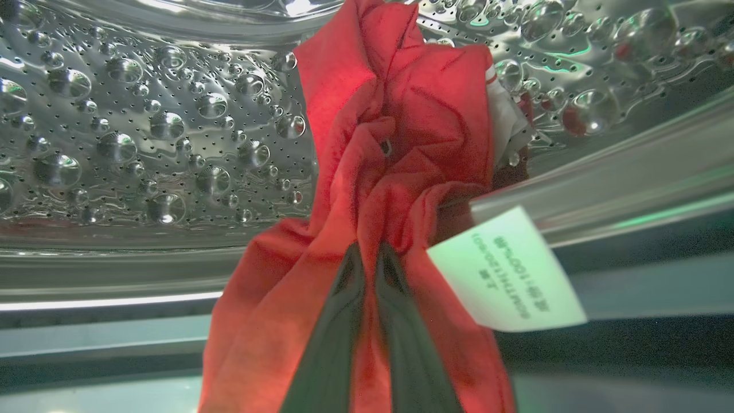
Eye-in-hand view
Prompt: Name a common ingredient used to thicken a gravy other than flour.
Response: Cornstarch

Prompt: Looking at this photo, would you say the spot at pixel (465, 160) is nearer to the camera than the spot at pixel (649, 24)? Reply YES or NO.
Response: YES

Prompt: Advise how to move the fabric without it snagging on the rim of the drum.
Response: Keep a firm grip and pull slowly through the opening.

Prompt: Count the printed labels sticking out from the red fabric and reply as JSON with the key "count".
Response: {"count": 1}

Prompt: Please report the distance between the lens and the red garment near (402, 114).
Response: 15.1 cm, roughly.

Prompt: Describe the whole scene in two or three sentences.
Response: A dark two-fingered gripper is holding a piece of red fabric in front of a shiny metal drum, which looks like the inside of a washing machine or dryer. The drum wall is covered in small holes and rounded bumps. A pale label with printed text sticks out from the fabric on the right.

